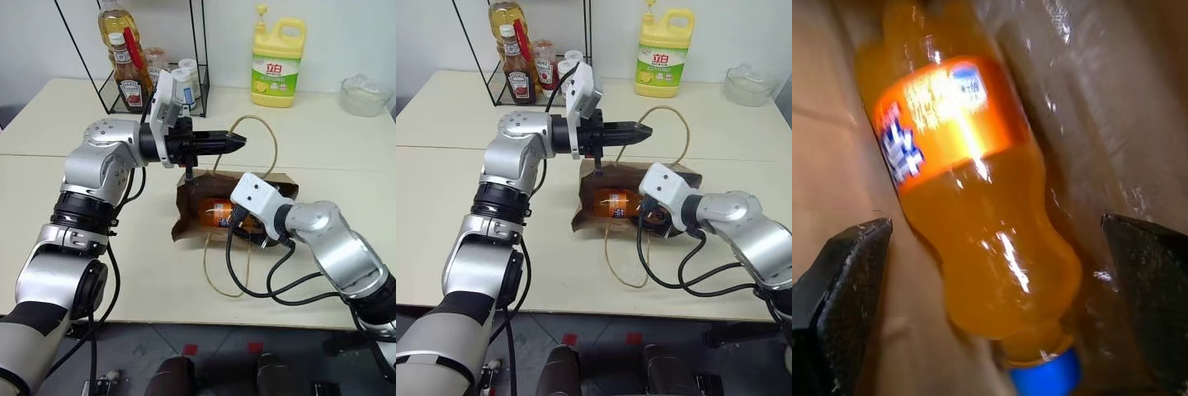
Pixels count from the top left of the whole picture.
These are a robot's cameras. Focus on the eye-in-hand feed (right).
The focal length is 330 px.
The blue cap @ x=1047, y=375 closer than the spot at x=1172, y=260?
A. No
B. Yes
A
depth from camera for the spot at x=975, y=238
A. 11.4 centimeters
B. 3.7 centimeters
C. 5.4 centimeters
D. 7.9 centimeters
A
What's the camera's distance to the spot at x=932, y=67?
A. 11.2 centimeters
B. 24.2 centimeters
A
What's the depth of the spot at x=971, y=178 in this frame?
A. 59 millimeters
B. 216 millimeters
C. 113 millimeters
C
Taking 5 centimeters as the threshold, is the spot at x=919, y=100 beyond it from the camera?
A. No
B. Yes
B
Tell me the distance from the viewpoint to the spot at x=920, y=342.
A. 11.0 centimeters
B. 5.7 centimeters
A
